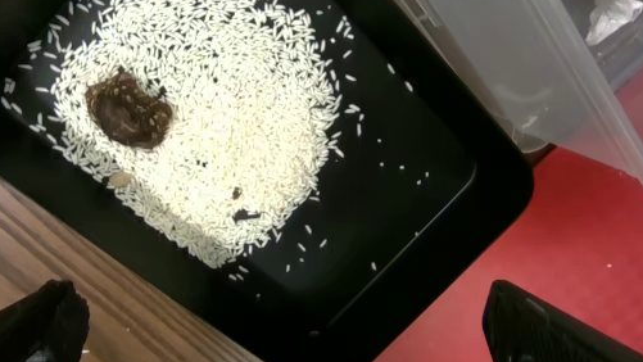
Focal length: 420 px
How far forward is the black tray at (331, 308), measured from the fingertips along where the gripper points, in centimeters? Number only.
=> 13.7
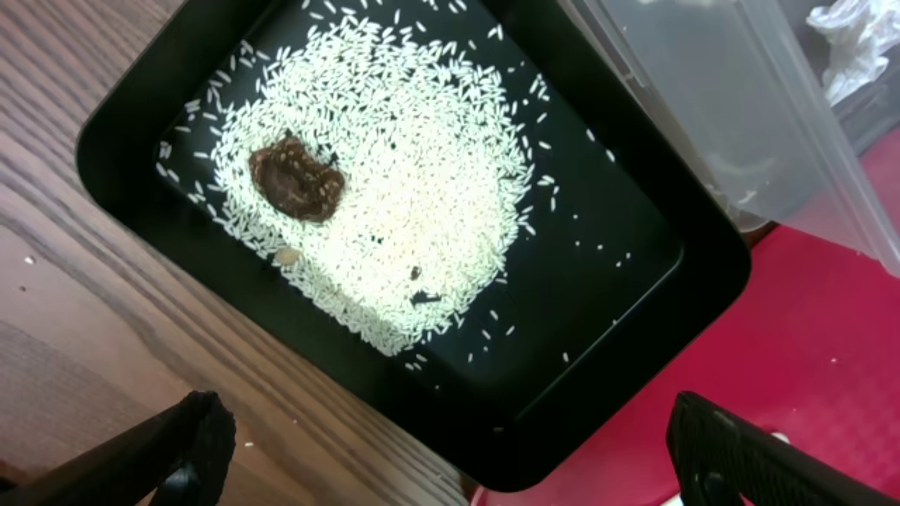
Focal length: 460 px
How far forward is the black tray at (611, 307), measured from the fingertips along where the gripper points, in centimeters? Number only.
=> 15.8
